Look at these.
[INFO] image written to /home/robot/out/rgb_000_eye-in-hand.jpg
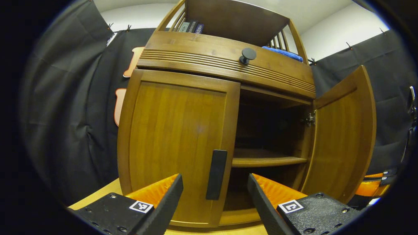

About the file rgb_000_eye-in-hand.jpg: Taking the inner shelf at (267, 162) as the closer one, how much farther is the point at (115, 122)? 0.376 m
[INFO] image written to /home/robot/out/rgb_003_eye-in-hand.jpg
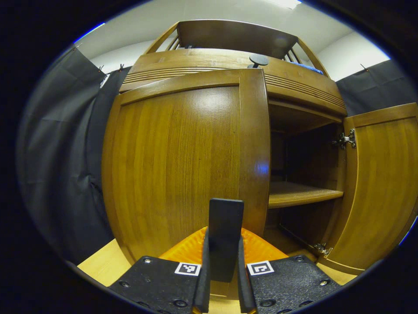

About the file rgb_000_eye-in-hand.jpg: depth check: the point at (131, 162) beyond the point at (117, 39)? no
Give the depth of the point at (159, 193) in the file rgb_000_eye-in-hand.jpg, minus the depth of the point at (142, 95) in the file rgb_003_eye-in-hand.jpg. -0.067 m
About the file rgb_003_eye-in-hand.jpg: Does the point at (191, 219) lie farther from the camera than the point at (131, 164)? no
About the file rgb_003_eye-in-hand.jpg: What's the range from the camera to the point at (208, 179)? 0.140 m
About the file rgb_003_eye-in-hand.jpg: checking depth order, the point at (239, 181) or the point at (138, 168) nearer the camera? the point at (239, 181)
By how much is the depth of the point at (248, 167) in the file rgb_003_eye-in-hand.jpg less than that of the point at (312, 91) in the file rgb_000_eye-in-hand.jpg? 0.207 m
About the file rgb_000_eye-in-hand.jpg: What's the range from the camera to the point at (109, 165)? 0.680 m
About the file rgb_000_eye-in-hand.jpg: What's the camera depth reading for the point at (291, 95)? 0.333 m
